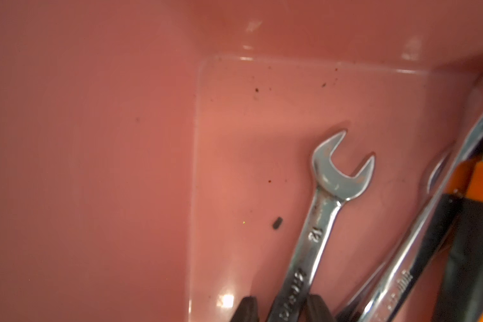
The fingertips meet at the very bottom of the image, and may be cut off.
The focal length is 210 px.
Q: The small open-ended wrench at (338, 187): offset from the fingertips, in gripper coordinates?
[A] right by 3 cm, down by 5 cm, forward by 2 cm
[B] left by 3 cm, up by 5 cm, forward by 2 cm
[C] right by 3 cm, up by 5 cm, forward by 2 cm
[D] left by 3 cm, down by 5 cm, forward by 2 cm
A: C
